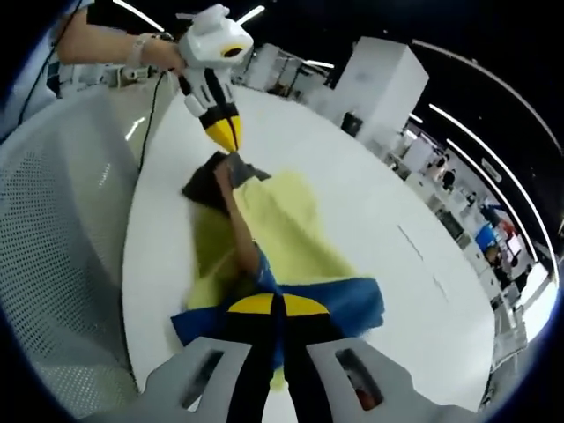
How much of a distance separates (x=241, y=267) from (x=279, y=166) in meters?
0.288

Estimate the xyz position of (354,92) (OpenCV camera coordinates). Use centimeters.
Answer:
(125.7, -197.2, 243.3)

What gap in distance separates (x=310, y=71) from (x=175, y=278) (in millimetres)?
8342

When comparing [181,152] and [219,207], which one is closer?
[219,207]

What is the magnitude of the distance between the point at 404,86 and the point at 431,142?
8.587 ft

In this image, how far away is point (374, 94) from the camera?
2.157 metres

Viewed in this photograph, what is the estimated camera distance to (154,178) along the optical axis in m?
0.243

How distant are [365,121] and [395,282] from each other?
2.809 meters

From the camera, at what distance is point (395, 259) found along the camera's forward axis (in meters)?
0.315

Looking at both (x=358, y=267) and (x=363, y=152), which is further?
(x=363, y=152)

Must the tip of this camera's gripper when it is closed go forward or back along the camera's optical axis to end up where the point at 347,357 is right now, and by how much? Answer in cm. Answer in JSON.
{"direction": "back", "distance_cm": 7.7}

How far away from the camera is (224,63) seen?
17.7 cm

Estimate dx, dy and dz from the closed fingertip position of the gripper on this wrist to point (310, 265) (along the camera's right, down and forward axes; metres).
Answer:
(0.026, 0.007, 0.080)

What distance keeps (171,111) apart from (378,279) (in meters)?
0.699

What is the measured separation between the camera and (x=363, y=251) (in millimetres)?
297

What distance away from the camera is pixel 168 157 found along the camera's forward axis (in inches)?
11.49

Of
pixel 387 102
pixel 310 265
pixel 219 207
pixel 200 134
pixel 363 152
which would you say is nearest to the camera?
pixel 310 265

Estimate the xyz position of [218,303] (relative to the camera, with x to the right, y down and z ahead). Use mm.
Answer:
(-51, 78, 139)

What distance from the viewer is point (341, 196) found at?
16.34 inches

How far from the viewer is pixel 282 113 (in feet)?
3.093

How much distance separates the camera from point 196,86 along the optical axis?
0.172m

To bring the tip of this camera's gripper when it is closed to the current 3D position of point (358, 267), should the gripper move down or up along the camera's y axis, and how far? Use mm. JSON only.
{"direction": "down", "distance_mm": 31}

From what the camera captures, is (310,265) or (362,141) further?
(362,141)

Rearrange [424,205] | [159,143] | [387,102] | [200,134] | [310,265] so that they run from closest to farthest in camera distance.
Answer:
[310,265]
[159,143]
[200,134]
[424,205]
[387,102]

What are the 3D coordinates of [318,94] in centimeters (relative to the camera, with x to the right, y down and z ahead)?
(79.8, -232.3, 312.8)

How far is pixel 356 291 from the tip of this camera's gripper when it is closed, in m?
0.064

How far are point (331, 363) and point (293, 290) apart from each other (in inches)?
4.42
